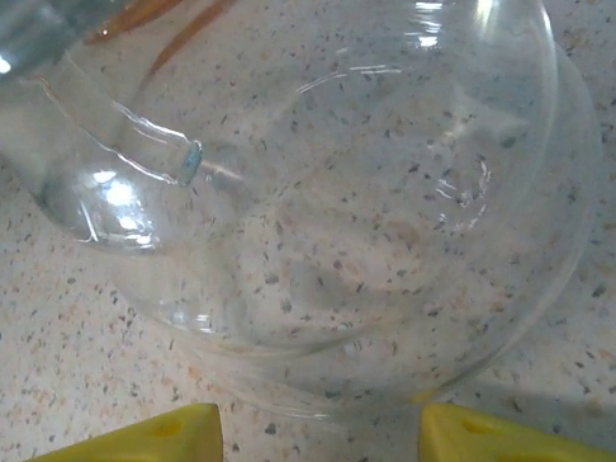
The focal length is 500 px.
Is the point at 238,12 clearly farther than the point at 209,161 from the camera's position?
Yes

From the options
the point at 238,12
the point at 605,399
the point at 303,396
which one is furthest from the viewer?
the point at 238,12

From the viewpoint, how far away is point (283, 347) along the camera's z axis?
0.126 m

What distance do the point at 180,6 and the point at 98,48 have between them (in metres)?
0.043

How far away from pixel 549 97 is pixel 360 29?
73mm

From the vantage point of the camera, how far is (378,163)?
5.49 inches

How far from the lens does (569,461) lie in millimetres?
67

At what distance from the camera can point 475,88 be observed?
0.443ft

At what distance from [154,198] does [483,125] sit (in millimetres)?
116

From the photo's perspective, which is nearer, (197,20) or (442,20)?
(442,20)

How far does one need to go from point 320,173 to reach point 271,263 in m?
0.031

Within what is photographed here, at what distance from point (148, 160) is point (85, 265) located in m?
0.046

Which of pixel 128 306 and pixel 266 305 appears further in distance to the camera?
pixel 128 306

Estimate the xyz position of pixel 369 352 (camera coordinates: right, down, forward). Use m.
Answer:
(0.014, 0.028, 0.114)

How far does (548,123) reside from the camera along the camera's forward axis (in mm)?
119

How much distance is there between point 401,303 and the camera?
11.6 cm

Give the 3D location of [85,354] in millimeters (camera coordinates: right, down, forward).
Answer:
(-73, 40, 161)

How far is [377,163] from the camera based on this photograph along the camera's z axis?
14.0cm

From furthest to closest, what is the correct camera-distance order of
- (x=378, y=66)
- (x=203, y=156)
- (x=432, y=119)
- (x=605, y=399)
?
1. (x=203, y=156)
2. (x=378, y=66)
3. (x=432, y=119)
4. (x=605, y=399)

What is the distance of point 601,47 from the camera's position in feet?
0.401

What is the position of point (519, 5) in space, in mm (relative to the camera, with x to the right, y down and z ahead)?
(60, -64, 142)

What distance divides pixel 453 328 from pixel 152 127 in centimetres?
14.9

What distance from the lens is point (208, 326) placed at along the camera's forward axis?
141mm
